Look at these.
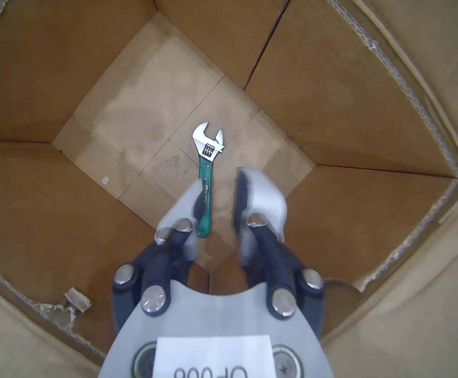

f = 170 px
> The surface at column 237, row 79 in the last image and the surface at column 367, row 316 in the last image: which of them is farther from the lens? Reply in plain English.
Probably the surface at column 237, row 79 in the last image.
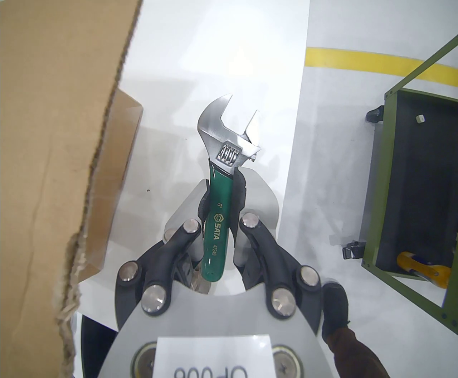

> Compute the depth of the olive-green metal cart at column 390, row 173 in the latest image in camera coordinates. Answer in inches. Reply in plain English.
Approximately 22.8 in.
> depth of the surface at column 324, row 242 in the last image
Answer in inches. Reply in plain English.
Around 28.1 in.
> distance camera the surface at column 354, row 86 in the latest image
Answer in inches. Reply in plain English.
Estimated at 28.1 in.
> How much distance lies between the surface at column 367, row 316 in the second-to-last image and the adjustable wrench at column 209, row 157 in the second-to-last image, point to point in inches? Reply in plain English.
I get 8.0 in.
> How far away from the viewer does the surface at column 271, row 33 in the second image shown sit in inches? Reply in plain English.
7.6 in from the camera.
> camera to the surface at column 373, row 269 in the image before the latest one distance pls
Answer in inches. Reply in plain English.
3.9 in from the camera.
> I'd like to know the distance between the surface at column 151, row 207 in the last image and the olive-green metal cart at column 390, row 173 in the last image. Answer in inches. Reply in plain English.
~31.2 in
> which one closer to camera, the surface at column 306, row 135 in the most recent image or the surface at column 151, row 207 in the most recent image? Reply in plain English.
The surface at column 151, row 207 in the most recent image is nearer the lens.
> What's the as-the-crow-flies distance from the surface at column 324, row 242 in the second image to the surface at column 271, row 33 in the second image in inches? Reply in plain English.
Around 30.4 in, point to point.
